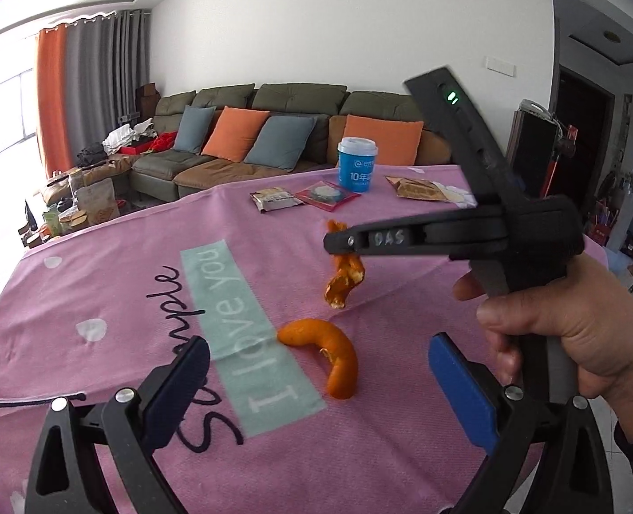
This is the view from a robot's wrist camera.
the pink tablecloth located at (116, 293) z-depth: 7.4 inches
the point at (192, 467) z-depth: 3.7 inches
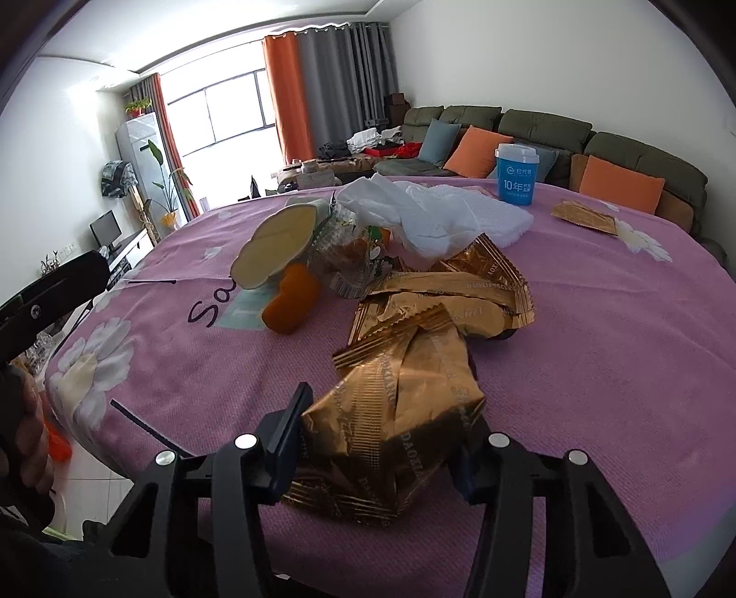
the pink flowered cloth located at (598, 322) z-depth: 5.4 inches
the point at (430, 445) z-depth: 3.1 inches
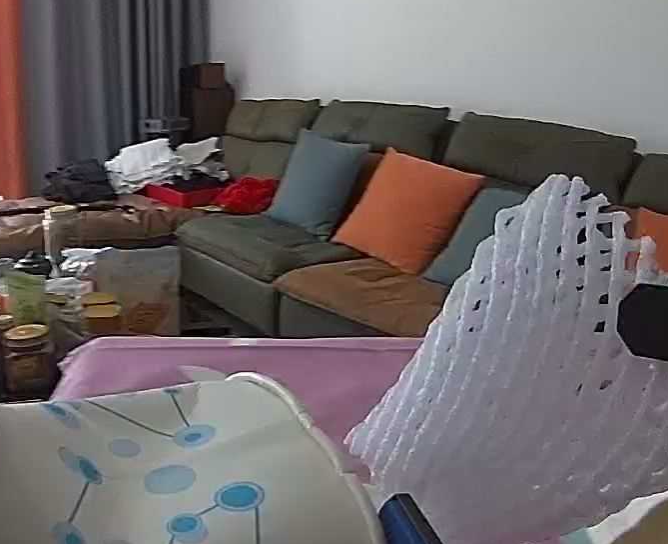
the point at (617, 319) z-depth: 5.6 inches
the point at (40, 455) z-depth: 3.6 inches
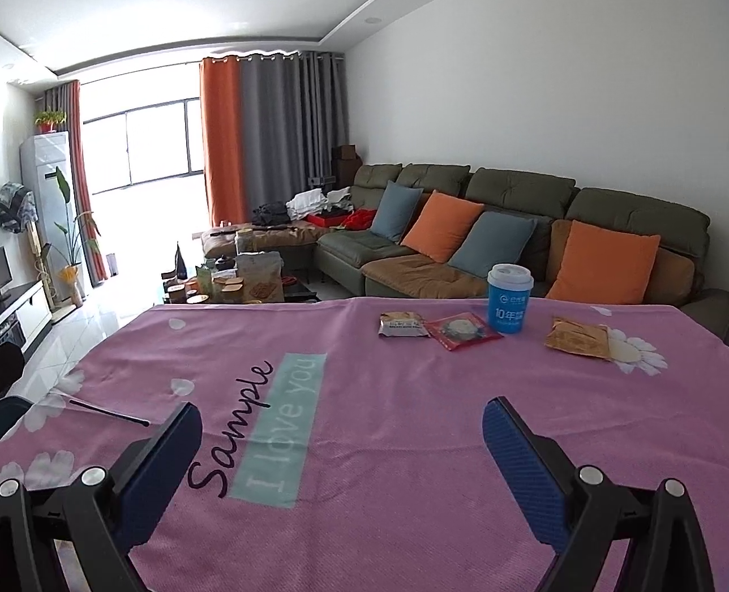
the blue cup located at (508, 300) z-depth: 15.6 inches
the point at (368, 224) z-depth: 100.5 inches
